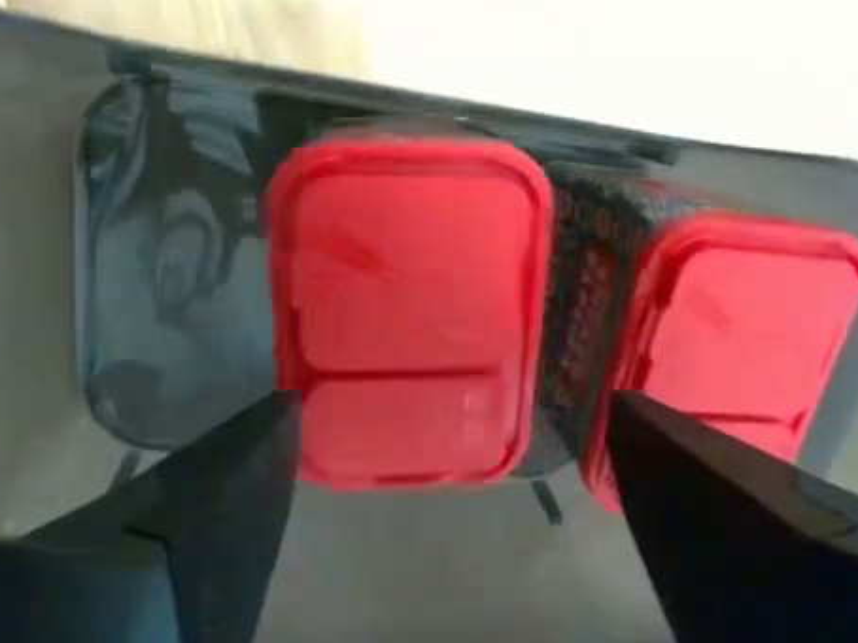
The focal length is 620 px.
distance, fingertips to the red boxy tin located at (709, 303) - 5 centimeters
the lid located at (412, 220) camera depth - 10 centimeters
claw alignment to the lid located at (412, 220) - Left by 1 centimeter / up by 3 centimeters
